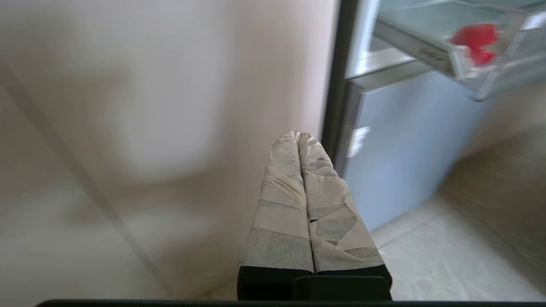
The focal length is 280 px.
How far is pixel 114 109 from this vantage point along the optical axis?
0.45 m

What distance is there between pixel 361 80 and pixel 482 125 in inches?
37.04

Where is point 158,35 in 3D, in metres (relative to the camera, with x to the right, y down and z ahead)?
(-0.166, -0.176, 0.404)

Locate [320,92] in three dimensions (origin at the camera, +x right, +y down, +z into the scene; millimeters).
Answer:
(108, -147, 641)

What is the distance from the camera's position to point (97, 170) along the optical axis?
0.50 metres

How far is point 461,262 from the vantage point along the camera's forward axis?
3.690ft

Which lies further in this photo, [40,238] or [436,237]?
[436,237]

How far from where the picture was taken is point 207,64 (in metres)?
0.47

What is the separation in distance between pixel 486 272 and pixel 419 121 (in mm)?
788

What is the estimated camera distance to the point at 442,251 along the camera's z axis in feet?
3.79

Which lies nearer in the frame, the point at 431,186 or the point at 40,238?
the point at 40,238

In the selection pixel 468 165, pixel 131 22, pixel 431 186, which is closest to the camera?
pixel 131 22

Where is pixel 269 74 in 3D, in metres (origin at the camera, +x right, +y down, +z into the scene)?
(-0.007, -0.157, 0.541)

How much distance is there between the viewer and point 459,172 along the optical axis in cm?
144.2

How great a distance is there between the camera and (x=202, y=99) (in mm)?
507

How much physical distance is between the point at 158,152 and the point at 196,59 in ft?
0.65

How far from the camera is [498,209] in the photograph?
1292 mm

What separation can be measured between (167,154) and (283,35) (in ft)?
1.04

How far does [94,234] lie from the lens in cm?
60.1

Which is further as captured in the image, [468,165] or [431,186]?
[468,165]

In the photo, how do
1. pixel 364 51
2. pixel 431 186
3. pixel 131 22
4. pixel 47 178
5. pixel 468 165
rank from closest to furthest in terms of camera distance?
pixel 131 22
pixel 47 178
pixel 364 51
pixel 431 186
pixel 468 165

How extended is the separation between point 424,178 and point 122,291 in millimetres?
1100

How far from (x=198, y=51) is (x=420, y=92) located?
52.8cm
